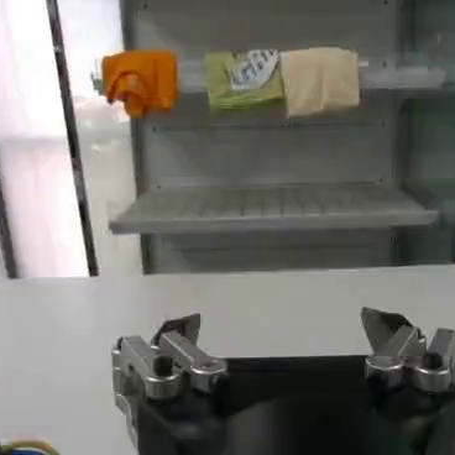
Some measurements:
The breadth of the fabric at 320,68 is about 0.186 meters.
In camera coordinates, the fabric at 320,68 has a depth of 1.014 meters.
